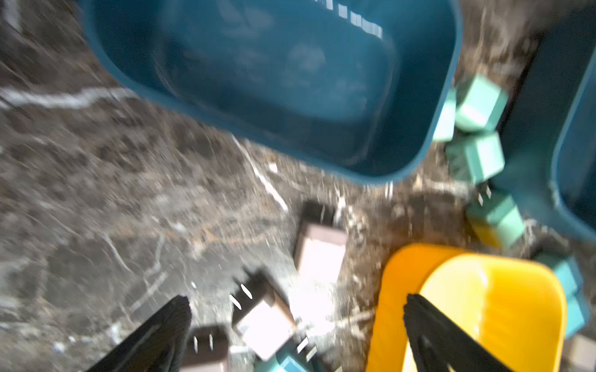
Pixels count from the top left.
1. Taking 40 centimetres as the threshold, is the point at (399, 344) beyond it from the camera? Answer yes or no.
no
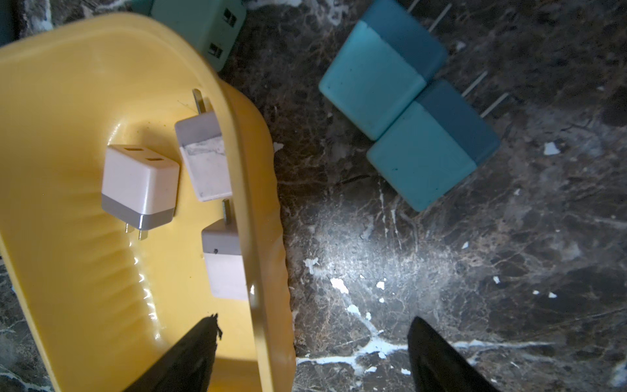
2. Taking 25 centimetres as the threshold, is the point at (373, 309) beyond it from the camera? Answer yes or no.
no
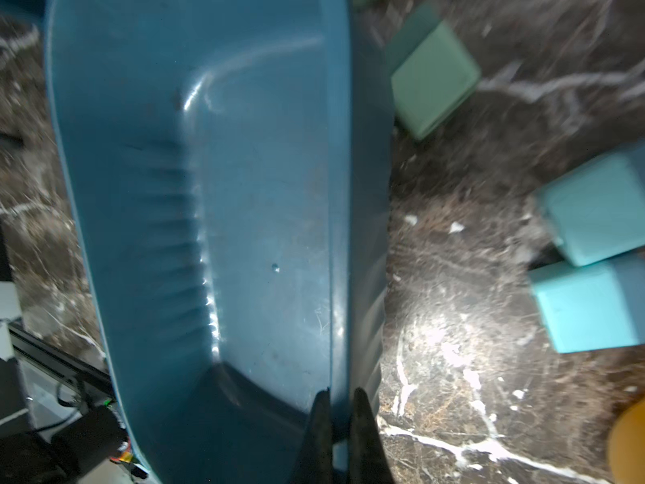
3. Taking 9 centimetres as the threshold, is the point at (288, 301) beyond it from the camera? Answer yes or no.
yes
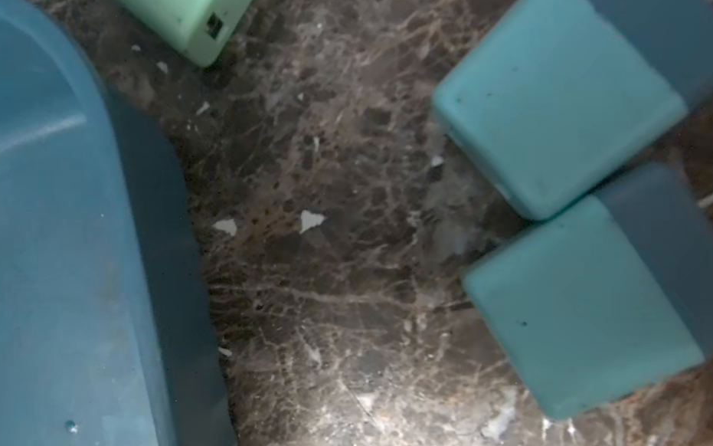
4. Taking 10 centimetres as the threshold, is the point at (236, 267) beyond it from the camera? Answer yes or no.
yes
